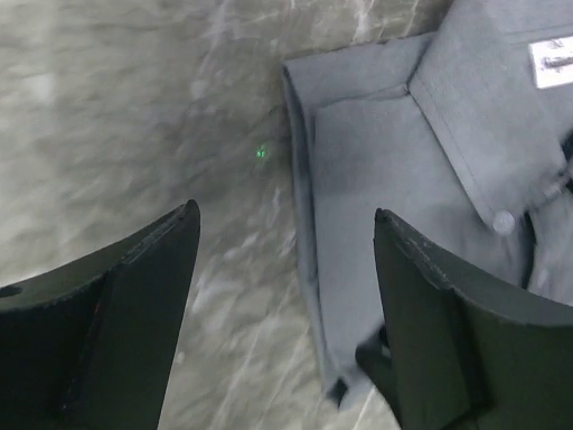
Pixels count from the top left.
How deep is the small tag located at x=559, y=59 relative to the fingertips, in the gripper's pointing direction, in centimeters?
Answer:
11.2 centimeters.
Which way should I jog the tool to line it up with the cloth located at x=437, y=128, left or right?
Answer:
Right.
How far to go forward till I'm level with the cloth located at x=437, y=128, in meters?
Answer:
0.068 meters.
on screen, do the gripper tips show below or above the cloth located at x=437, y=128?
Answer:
Below.
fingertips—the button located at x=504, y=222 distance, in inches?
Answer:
5.4 inches.
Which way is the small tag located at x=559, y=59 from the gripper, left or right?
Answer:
Right.
